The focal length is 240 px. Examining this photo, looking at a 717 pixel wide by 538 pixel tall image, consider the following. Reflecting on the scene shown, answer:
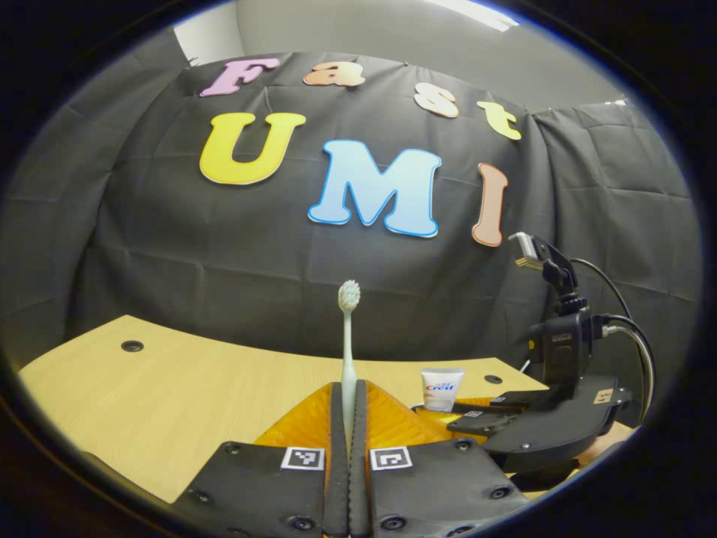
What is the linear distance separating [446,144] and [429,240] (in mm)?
423

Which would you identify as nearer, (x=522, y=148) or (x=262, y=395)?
(x=262, y=395)

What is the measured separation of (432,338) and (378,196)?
0.56m

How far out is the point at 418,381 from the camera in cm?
51.6

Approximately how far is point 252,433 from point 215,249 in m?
0.59

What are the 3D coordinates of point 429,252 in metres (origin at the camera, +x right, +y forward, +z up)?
(0.228, 0.736, 0.061)

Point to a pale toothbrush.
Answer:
(347, 340)

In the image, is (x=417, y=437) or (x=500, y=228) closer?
(x=417, y=437)

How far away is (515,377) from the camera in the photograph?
0.53 m

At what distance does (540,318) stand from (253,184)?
1276mm

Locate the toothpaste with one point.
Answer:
[442, 388]

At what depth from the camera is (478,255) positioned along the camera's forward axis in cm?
74.7

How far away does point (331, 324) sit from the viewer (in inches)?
28.01

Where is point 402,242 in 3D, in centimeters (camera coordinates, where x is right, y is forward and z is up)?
(13.7, 72.1, 9.3)

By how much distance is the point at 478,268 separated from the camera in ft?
2.46

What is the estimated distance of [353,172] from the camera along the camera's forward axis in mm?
682

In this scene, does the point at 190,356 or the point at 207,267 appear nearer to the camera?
the point at 190,356

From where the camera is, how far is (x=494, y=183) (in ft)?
2.40

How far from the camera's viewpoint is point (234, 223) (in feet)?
2.10
